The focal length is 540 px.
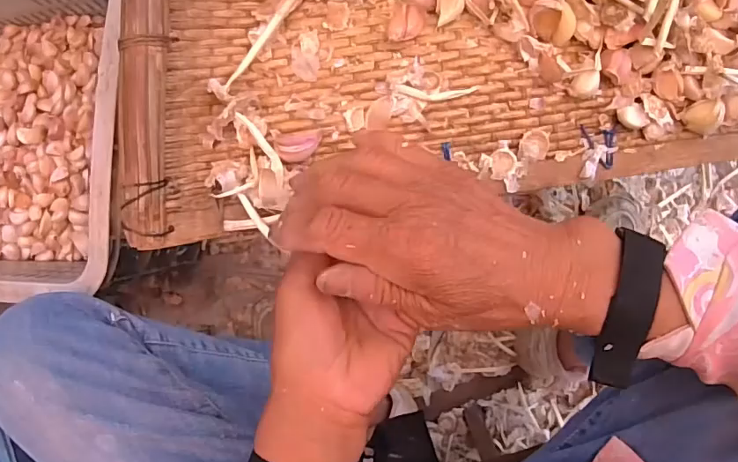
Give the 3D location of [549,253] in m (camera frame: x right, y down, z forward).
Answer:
(0.084, 0.009, 0.242)

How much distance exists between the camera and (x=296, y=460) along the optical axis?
10.00 inches

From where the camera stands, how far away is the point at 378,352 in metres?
0.275

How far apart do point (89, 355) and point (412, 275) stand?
9.26 inches

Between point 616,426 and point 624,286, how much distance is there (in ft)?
0.521

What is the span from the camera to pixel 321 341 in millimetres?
261

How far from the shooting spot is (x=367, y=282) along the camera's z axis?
244 millimetres

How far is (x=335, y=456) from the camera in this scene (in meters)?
0.258

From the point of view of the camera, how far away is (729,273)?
22.4 cm

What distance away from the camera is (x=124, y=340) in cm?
34.9

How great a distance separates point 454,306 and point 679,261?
11.5cm

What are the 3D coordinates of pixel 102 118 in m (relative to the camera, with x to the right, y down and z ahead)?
(-0.201, -0.090, 0.370)

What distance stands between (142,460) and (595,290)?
290mm

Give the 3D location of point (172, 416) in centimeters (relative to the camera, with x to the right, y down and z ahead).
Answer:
(-13.3, 12.3, 33.2)

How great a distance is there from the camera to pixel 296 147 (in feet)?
1.147

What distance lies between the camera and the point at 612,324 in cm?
23.1

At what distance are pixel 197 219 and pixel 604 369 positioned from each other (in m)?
0.268
